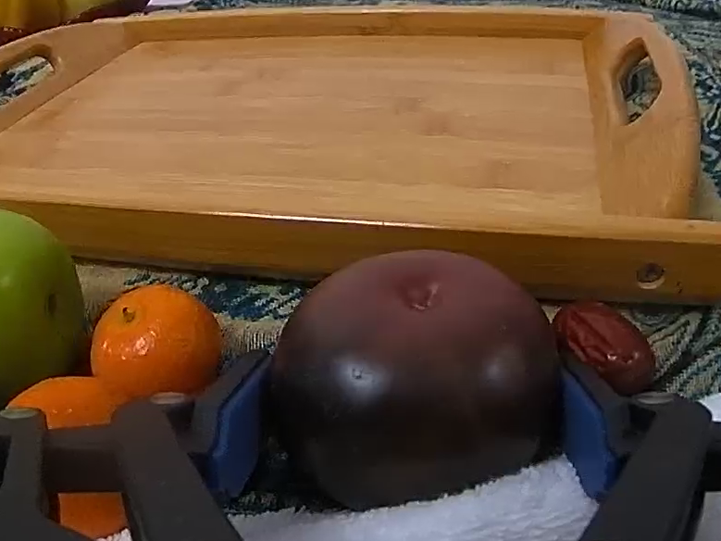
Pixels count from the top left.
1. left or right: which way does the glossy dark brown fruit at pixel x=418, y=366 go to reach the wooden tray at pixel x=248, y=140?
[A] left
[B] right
[A]
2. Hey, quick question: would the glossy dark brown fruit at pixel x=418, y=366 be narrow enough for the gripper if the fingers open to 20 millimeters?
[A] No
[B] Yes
[A]
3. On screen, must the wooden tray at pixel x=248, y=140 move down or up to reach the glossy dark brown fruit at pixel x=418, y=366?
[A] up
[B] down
[B]
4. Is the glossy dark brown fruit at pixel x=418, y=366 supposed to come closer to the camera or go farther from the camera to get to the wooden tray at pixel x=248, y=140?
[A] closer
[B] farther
[B]
